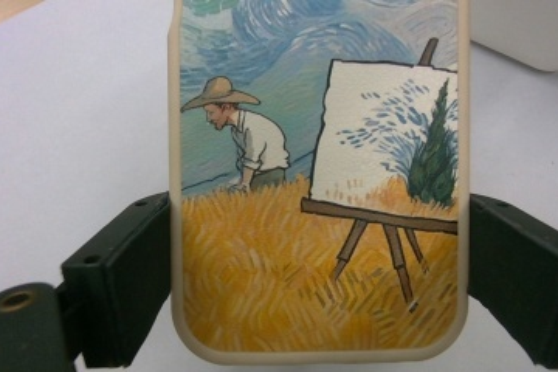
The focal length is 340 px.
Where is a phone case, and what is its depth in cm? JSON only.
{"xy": [318, 86], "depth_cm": 8.2}
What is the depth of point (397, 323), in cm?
8.2
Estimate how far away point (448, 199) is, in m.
0.082
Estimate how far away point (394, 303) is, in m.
0.082
